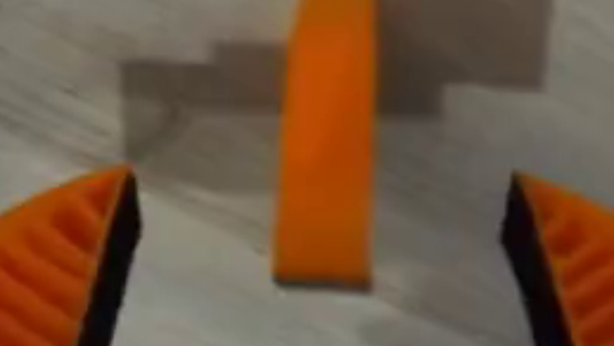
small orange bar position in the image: (325,129)
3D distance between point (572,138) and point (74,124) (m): 0.15
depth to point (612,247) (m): 0.16
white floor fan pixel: No white floor fan visible.
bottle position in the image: No bottle visible.
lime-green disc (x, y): Not in the image.
